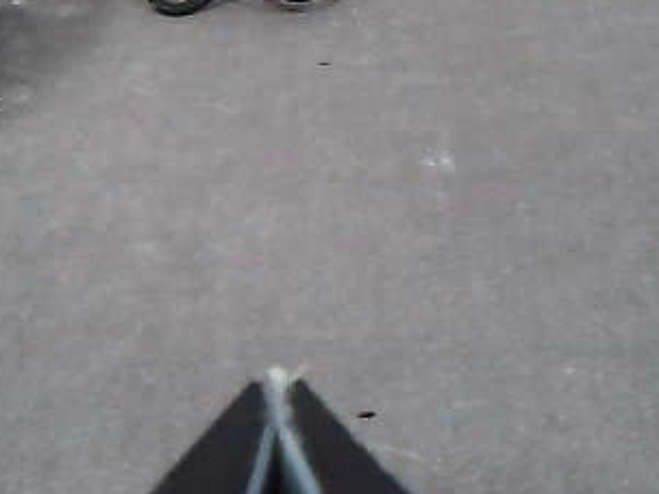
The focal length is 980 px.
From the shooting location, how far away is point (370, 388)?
302 millimetres

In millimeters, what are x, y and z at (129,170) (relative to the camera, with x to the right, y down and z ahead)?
(-83, -32, 402)

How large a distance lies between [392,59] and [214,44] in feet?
0.31

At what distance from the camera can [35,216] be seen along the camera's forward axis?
37.3 centimetres

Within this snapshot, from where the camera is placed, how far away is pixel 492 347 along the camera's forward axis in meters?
0.32

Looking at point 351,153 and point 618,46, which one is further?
point 618,46

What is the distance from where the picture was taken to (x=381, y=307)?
0.33 meters

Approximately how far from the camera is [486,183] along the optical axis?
39.9cm

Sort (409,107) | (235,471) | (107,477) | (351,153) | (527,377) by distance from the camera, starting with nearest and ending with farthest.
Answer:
(235,471), (107,477), (527,377), (351,153), (409,107)

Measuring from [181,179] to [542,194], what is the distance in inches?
5.69

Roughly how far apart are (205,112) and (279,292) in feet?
0.45

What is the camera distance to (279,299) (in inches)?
13.20

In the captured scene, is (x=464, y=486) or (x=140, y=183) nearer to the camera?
(x=464, y=486)

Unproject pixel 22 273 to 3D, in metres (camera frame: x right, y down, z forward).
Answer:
(-0.109, 0.009, 0.343)

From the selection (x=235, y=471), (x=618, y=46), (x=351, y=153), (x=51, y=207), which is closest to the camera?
(x=235, y=471)

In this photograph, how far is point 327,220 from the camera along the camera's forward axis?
0.38 meters

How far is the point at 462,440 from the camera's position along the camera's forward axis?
285 mm

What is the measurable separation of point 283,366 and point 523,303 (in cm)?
8.6

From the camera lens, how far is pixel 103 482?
26.9 centimetres

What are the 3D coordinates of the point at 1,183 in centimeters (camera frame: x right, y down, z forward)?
(-13.3, -2.6, 39.2)

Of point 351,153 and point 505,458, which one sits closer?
point 505,458

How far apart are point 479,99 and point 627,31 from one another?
0.12 meters

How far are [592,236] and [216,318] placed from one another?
0.14m
